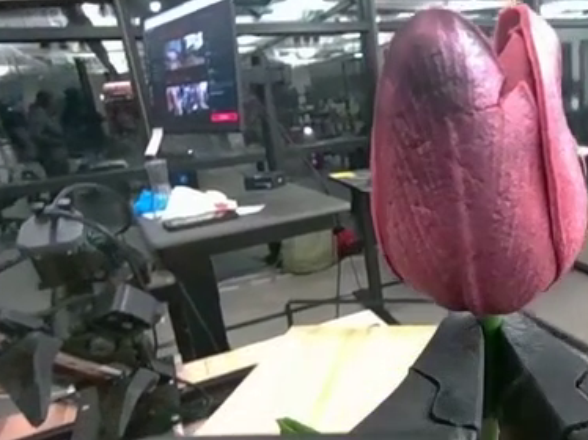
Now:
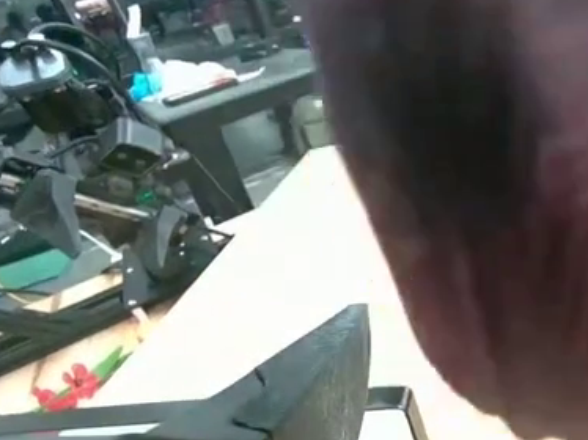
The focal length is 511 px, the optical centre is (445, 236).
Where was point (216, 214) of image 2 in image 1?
[188, 345]
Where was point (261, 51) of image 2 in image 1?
[267, 182]
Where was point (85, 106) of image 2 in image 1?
[90, 265]
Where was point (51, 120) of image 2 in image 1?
[53, 275]
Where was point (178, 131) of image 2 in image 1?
[170, 254]
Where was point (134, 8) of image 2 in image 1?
[158, 130]
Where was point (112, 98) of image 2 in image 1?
[116, 252]
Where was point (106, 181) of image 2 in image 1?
[89, 341]
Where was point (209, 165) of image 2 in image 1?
[192, 291]
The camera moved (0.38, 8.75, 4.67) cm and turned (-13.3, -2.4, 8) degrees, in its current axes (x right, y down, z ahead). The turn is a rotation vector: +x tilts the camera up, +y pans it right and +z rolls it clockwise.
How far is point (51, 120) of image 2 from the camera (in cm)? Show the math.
In image 1: (53, 275)
Lens distortion: too large to triangulate
Estimated depth ≈ 48.7 cm
